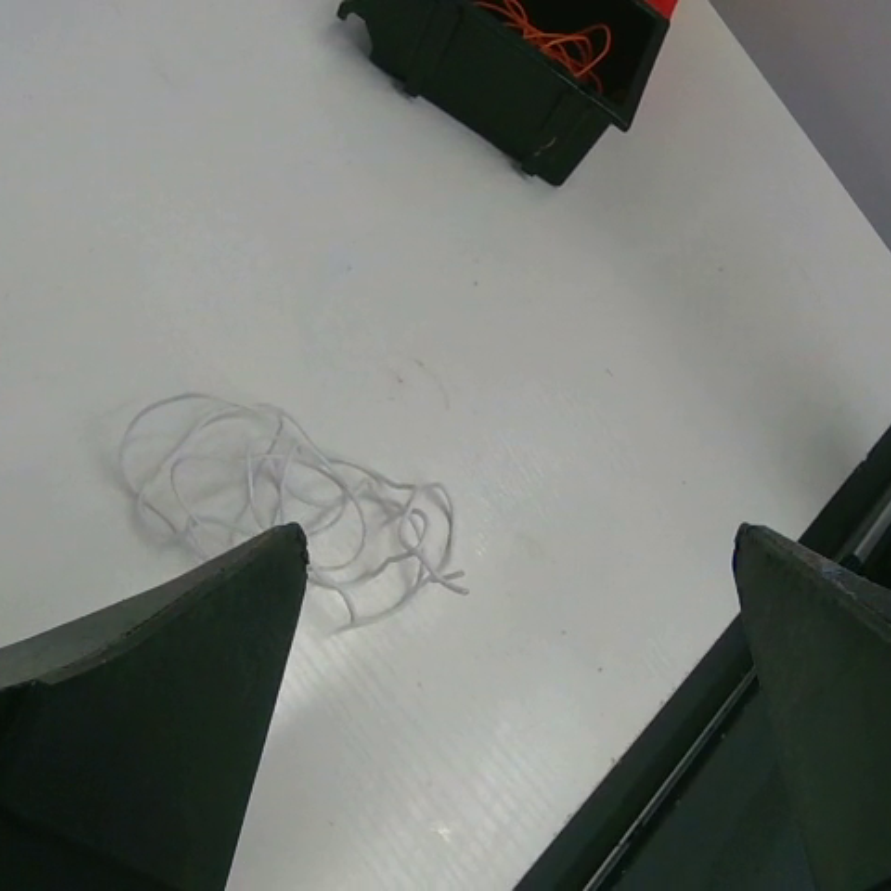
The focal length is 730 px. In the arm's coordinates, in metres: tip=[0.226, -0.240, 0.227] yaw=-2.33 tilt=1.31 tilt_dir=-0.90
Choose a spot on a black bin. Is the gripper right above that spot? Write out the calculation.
Black bin: pixel (453, 54)
Spot straight below the gripper: (303, 658)
Gap right in the picture ~ 0.037 m
Gap up in the picture ~ 0.344 m
Picture right, in the arm's axes = (cos(yaw), sin(yaw)) = (cos(-2.33), sin(-2.33)) = (-0.688, -0.725)
Picture up, in the arm's axes = (-sin(yaw), cos(yaw)) = (0.725, -0.688)
Move = gap right * picture right + gap up * picture up = 0.037 * (-0.688, -0.725) + 0.344 * (0.725, -0.688) = (0.224, -0.263) m
Goal = tip + move = (0.226, -0.240) + (0.224, -0.263) = (0.450, -0.503) m
Distance to move = sqrt(0.224**2 + (-0.263)**2) = 0.345 m
Lined up (within 0.02 m)? 0.345 >= 0.02, so no
